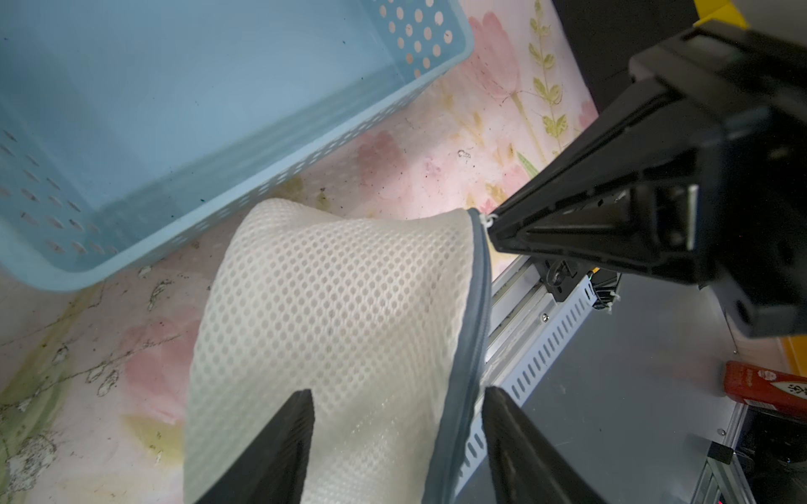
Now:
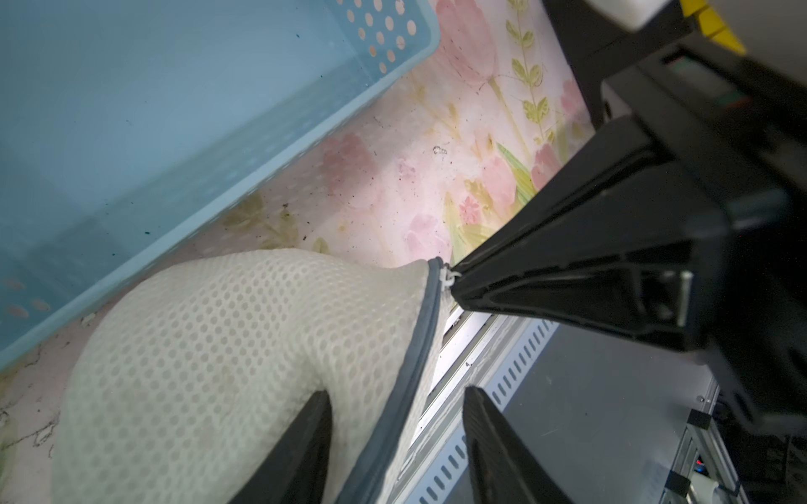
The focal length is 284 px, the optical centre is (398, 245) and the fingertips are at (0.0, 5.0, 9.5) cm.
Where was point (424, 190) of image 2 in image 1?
[448, 189]
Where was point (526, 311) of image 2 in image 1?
[553, 251]
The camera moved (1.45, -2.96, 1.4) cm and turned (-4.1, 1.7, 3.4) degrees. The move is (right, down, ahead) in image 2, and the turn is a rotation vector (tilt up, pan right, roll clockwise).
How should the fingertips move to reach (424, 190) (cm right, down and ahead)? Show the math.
In image 1: (448, 189)
Lens distortion: small
Without the rotation = (448, 189) rotated by (4.1, -1.7, -3.4) degrees = (436, 165)
Parallax in y = 165 − 190 = -25 px
Pixels from centre = 165 − 245 = -80 px
Depth = (focal length × move down − pixels from centre × move ahead) / parallax = (284 × (-2.96) − (-80) × 1.4) / (-25) = (-840.64 − (-112)) / (-25) = -728.64 / (-25) = 29.1 cm
Right of the camera ≈ 2.7 cm
Down from the camera ≈ -5.3 cm
From the fingertips = (right, down, depth) − fingertips = (2.7, -5.3, 29.1) − (0.0, 5.0, 9.5) = (2.7, -10.3, 19.6) cm
Between the fingers? no
